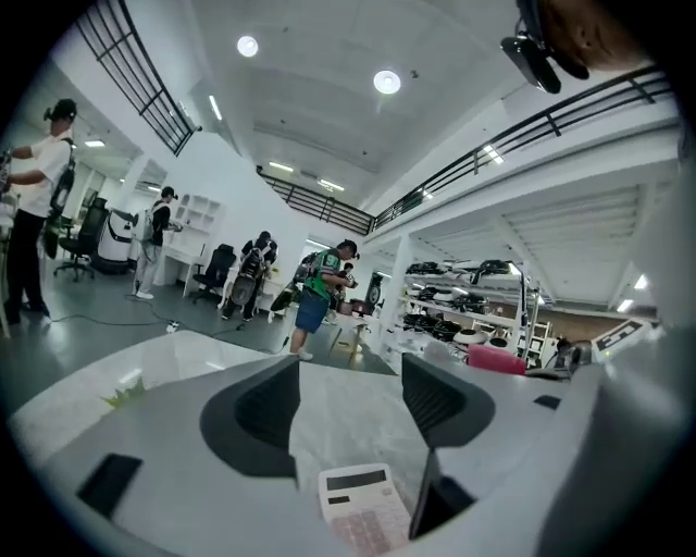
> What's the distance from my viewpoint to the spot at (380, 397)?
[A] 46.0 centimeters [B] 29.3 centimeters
A
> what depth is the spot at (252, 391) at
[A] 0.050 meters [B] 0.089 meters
A
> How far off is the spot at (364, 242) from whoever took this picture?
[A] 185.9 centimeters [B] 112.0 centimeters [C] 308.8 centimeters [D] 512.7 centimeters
D
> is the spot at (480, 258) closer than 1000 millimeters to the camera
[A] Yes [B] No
B
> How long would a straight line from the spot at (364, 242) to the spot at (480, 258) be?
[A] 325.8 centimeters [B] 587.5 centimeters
A
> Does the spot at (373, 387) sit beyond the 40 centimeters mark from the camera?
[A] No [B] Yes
B
